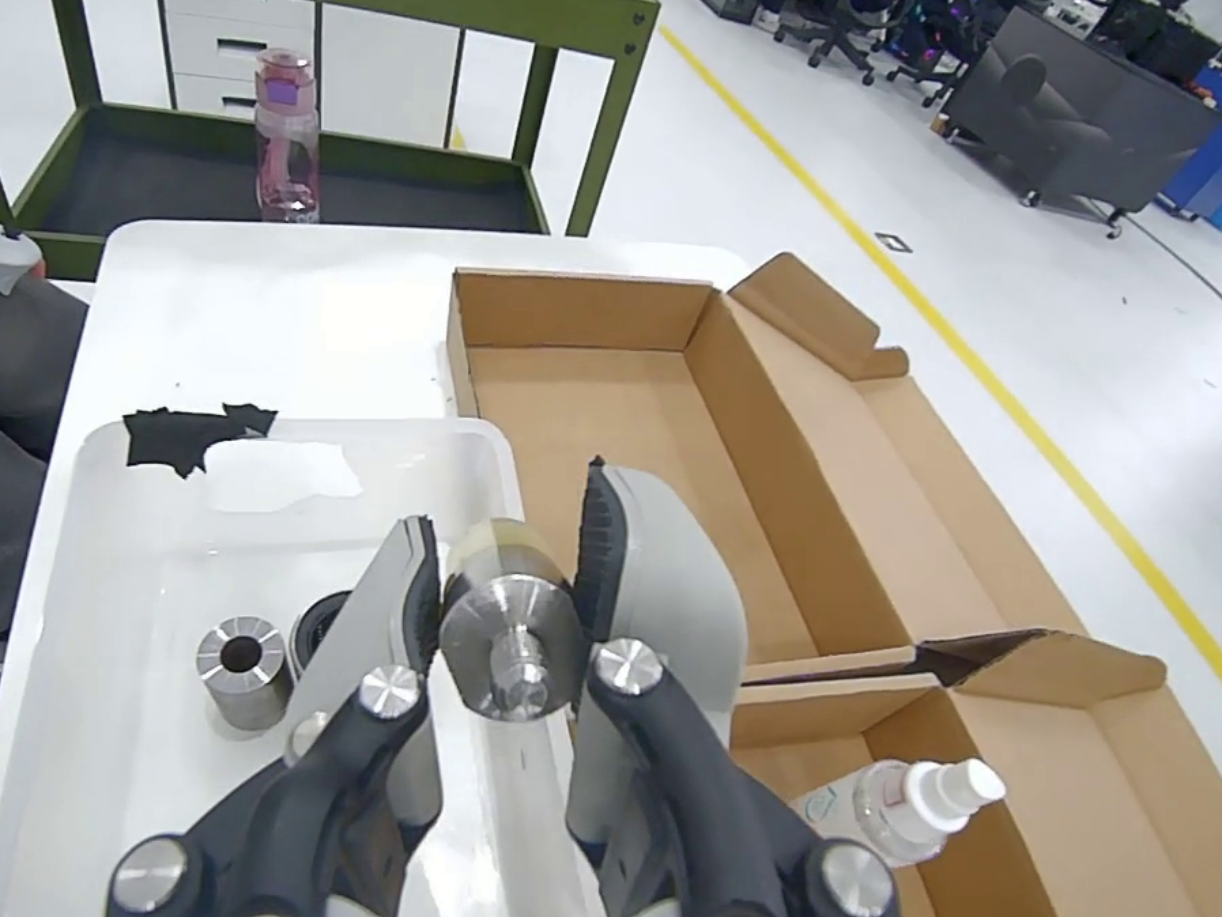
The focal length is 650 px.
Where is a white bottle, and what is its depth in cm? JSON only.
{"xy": [897, 808], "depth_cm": 24.7}
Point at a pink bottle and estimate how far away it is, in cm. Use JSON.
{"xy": [286, 114], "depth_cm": 75.4}
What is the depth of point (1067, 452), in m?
1.72
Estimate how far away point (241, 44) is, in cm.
162.9
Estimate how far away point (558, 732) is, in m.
0.25
